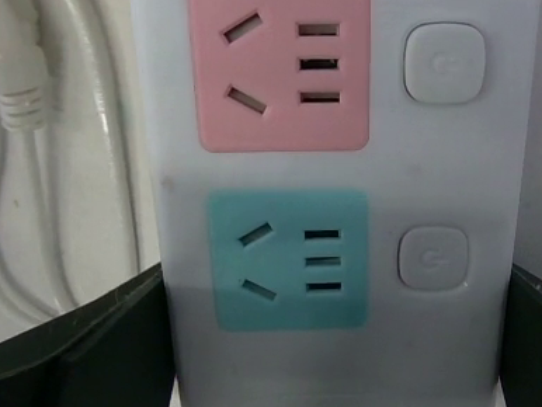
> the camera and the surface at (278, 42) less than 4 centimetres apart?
no
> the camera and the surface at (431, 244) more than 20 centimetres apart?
no
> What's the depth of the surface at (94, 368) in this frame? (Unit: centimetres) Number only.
9.7
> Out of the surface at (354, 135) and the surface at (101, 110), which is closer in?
surface at (354, 135)
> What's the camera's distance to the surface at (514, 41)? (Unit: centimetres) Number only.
9.8
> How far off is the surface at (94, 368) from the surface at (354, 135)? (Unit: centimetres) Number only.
6.2
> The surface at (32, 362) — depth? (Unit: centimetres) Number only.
8.3
